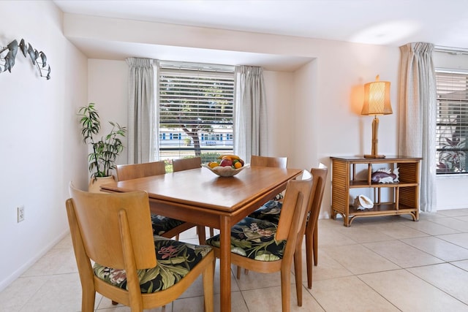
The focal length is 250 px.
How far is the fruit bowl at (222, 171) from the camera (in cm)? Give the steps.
Opposite edges: (202, 166), (246, 167)
Actual size ~ 32.0 cm
Size in pixels = sqrt((246 - 202)**2 + (167 - 166)**2) = 44 px
Depth = focal length * actual size / size in pixels = 250 * 32.0 / 44 = 181.8 cm
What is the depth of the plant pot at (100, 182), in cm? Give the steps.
Opposite edges: (88, 184), (114, 182)
Actual size ~ 31.0 cm
Size in pixels = sqrt((114 - 88)**2 + (184 - 182)**2) = 26 px
Depth = focal length * actual size / size in pixels = 250 * 31.0 / 26 = 298.1 cm
